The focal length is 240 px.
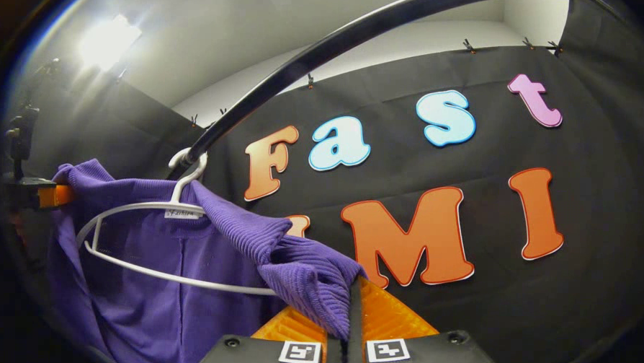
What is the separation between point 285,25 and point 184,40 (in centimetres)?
96.4

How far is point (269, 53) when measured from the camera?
1.90 meters

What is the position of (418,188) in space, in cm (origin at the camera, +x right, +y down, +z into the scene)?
(29.7, 2.6, 66.6)

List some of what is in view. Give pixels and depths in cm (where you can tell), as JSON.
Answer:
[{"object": "white hanger", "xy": [166, 207]}, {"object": "rail", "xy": [345, 35], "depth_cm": 11.7}]

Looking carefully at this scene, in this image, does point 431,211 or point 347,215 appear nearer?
point 431,211

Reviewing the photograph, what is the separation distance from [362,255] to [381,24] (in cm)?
69.3

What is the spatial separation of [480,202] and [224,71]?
2561 mm

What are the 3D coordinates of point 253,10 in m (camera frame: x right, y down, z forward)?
(-0.607, -1.576, 1.338)

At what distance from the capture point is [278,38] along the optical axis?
1716 mm

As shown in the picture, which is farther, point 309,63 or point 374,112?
point 374,112

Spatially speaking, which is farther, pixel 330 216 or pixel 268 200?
pixel 268 200

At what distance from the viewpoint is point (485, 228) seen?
0.53 metres

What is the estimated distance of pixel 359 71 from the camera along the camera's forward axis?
96.8cm

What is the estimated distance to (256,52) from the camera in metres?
1.86

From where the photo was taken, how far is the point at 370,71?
935 mm

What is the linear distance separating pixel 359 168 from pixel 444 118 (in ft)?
1.20

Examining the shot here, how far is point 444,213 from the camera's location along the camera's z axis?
1.979 feet

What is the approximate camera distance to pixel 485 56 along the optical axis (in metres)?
0.69
